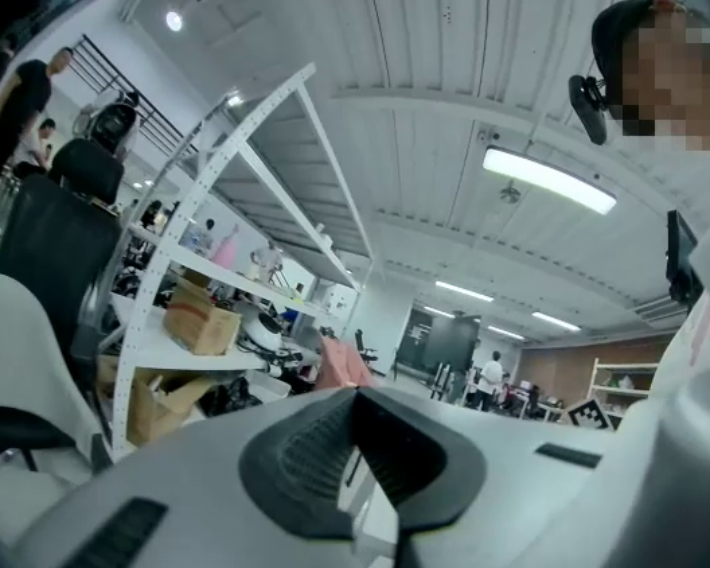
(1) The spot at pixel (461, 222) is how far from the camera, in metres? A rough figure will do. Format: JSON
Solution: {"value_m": 2.6}
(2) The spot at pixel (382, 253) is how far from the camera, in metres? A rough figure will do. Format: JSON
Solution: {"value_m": 4.7}
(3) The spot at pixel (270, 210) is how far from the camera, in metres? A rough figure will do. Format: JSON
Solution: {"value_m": 1.0}
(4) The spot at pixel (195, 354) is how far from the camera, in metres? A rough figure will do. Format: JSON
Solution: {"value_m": 0.6}
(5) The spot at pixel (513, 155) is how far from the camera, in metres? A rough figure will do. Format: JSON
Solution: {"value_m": 1.1}
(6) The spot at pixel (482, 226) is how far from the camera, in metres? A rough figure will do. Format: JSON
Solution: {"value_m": 2.3}
